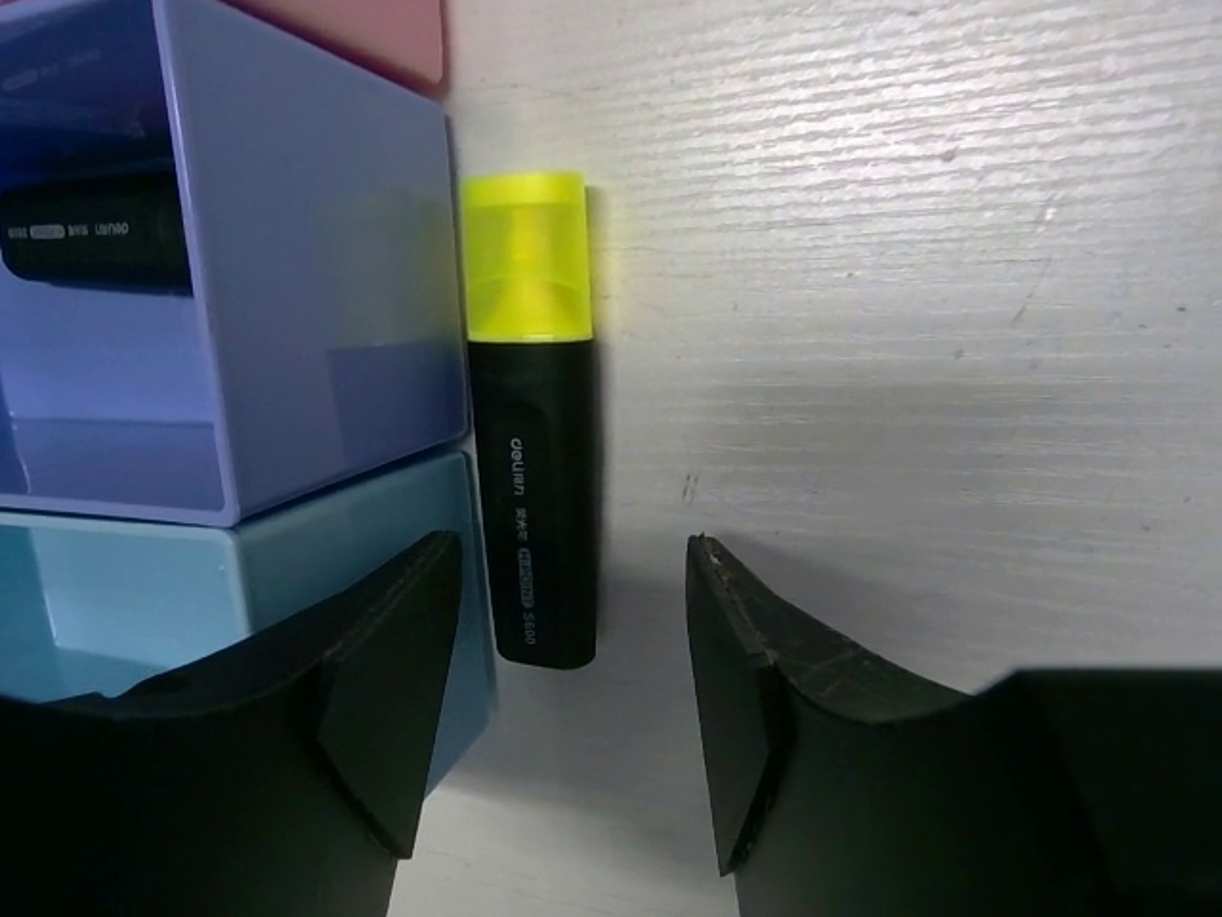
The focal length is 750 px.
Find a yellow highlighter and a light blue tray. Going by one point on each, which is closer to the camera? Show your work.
Yellow highlighter: at (531, 409), depth ≈ 15.2 cm
Light blue tray: at (289, 595), depth ≈ 12.1 cm
Comparison: 12.1 < 15.2
Answer: light blue tray
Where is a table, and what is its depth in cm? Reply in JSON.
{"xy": [917, 287], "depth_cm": 13.7}
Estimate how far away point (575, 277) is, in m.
0.149
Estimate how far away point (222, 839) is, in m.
0.061
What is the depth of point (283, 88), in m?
0.113
